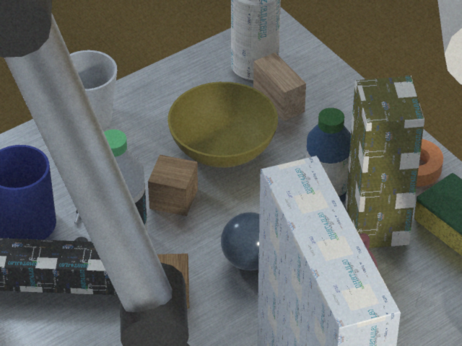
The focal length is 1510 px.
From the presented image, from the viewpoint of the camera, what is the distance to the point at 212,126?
1.897 m

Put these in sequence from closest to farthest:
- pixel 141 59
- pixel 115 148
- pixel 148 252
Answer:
1. pixel 148 252
2. pixel 115 148
3. pixel 141 59

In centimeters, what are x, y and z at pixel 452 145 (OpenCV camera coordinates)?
(44.8, -5.6, 306.4)

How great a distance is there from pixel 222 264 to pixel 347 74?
36.7 cm

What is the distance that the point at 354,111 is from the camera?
5.521ft

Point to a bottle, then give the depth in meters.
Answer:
(331,148), 1.743 meters

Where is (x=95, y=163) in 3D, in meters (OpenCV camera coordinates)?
(-0.121, -0.009, 1.350)

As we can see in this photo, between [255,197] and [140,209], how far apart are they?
17.5 centimetres

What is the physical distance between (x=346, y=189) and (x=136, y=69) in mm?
1488

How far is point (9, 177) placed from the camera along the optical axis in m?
1.774

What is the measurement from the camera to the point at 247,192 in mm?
1823

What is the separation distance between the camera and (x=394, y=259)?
1.746 meters

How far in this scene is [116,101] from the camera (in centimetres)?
193.7

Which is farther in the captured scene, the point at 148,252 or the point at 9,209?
the point at 9,209

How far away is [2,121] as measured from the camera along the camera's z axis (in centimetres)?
311.5

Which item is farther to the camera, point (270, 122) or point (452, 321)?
point (270, 122)

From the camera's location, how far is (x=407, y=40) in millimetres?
3296

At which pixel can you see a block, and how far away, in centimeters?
(172, 185), 176.6 centimeters

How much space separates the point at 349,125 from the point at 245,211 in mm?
199
